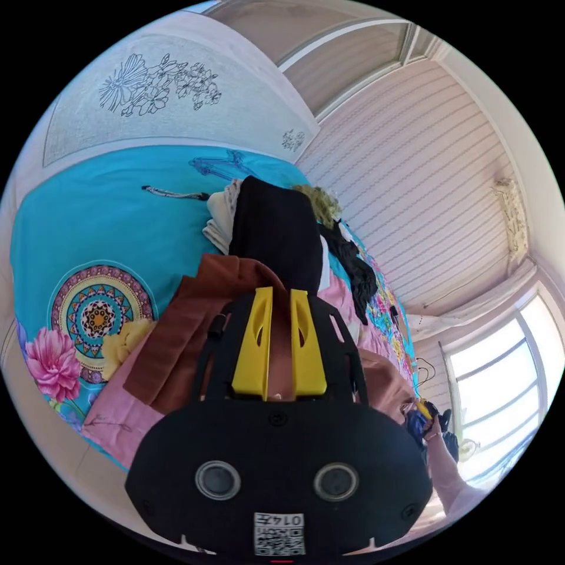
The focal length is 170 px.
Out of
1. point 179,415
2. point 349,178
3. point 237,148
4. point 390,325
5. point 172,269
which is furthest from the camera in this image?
point 349,178

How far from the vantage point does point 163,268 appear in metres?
0.254

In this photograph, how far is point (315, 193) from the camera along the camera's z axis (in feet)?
3.500

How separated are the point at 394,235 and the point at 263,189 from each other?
183.0 centimetres

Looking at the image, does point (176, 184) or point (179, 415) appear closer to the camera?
point (179, 415)

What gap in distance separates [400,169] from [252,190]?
5.958ft

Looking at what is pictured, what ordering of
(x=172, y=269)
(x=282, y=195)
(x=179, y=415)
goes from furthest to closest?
(x=282, y=195), (x=172, y=269), (x=179, y=415)

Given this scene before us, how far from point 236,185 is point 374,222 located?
1.762 metres

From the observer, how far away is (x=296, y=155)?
4.297 feet

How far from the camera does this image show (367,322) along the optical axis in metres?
0.779

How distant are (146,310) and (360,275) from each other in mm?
1037

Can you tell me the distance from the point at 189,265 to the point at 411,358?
1.760 metres

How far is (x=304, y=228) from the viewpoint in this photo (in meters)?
0.354

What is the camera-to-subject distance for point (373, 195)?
4.792 feet

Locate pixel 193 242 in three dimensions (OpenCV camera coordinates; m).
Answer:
(-0.206, -0.101, 0.328)

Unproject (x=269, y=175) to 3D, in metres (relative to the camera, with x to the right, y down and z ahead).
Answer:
(-0.101, -0.666, 0.849)

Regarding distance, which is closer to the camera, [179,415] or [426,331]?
[179,415]

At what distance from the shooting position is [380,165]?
4.091 ft

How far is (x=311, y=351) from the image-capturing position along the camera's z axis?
77mm

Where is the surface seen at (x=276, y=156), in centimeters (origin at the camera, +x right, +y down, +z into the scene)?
(-7.4, -103.5, 106.5)

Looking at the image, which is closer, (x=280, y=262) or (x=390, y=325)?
(x=280, y=262)

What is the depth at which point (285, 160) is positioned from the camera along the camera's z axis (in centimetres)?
122.3

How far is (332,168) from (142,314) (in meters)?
1.977
